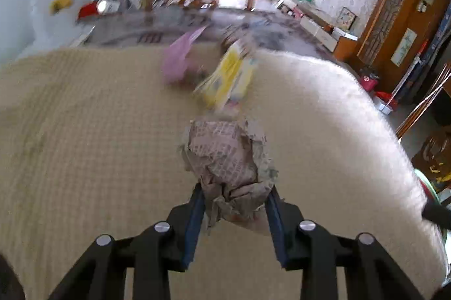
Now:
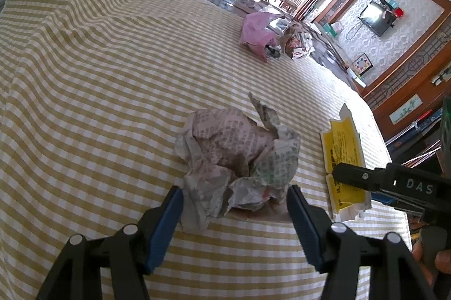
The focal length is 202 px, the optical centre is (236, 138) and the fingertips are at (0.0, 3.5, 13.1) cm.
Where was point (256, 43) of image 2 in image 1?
[176, 78]
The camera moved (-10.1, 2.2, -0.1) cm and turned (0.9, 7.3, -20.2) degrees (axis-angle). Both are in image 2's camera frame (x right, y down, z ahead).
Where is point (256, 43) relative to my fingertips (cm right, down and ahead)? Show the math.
Match in image 1: (176, 78)
Lens distortion: small
Without the rotation = (176, 78) rotated by (-0.9, -7.3, 20.2) degrees = (173, 57)
Disparity in x = 173 − 256 = -83 px
Pixels from centre = 173 − 236 = -63 px
Depth = (focal length × move right − pixels from centre × move ahead) / disparity = (202 × (-10.1) − (-63) × (-0.1)) / (-83) = (-2040.2 − 6.3) / (-83) = -2046.5 / (-83) = 24.7 cm
Right of the camera ≈ 2.7 cm
Down from the camera ≈ -12.6 cm
Offset = (right, down, depth) − fingertips = (2.7, -12.6, 24.7) − (0.0, 3.5, 13.1) = (2.7, -16.1, 11.6) cm
If I closed now, would that point be between the fingertips? no
